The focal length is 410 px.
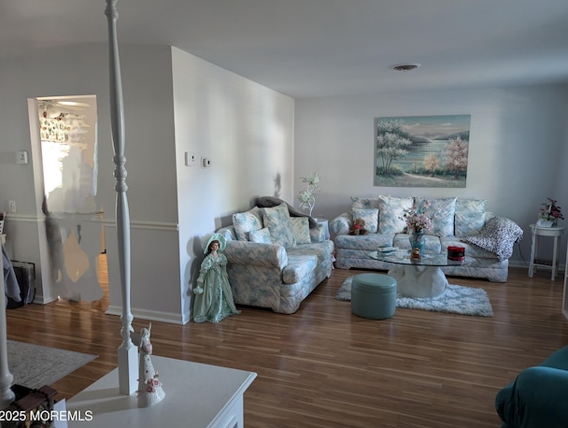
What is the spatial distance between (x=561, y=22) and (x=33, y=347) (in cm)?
464

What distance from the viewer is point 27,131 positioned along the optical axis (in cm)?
421

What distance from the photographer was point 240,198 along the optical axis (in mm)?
4874

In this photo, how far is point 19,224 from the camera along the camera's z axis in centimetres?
438

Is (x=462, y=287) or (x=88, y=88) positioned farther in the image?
(x=462, y=287)

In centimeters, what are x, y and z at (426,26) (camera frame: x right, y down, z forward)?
(103, -135, 298)

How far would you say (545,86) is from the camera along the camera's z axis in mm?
5418

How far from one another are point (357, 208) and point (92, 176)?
3519mm

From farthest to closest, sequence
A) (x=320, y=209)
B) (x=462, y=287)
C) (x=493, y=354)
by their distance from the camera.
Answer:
(x=320, y=209) → (x=462, y=287) → (x=493, y=354)

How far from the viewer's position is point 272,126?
5778 mm

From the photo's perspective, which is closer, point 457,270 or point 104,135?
point 104,135

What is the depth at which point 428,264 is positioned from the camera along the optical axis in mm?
4064

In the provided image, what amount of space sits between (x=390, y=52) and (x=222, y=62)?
160 centimetres

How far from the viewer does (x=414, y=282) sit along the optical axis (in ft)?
14.5

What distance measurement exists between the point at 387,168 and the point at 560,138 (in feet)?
7.40

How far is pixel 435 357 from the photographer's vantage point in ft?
10.2

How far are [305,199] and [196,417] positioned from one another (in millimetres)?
4957

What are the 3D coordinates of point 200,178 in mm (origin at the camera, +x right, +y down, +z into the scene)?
(-808, -339, 4011)

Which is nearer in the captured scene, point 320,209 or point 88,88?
point 88,88

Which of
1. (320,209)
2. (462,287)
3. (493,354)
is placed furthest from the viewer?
(320,209)

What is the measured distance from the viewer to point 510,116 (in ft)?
18.4

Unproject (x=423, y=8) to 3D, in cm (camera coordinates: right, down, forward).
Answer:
(89, -131, 263)

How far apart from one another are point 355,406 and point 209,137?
2.78 metres
